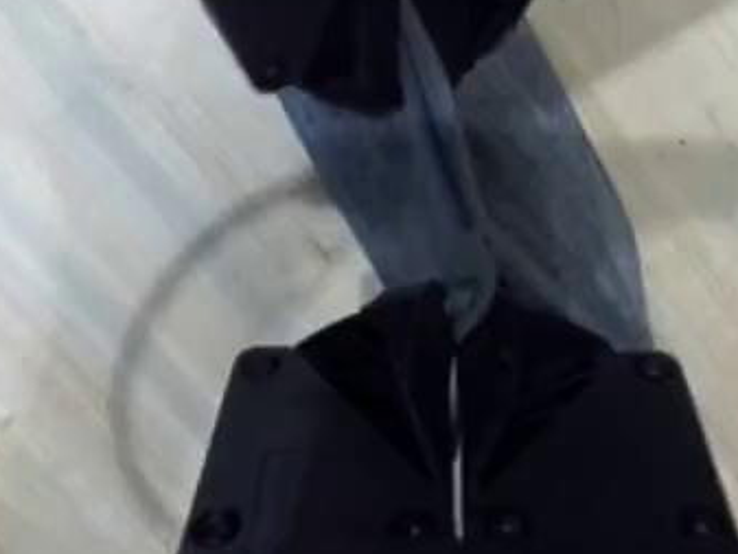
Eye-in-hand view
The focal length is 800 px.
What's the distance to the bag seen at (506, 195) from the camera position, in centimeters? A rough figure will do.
Measured from the camera, the bag seen at (506, 195) is 27 centimeters away.
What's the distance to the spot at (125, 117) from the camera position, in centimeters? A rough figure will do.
Measured from the camera, the spot at (125, 117) is 30 centimeters away.
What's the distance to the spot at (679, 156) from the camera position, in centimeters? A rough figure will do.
Measured from the camera, the spot at (679, 156) is 30 centimeters away.
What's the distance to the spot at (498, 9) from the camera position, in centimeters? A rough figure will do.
Measured from the camera, the spot at (498, 9) is 20 centimeters away.
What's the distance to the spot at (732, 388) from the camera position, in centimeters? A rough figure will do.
Measured from the camera, the spot at (732, 388) is 31 centimeters away.
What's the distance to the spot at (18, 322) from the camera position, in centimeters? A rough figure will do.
Measured from the camera, the spot at (18, 322) is 32 centimeters away.
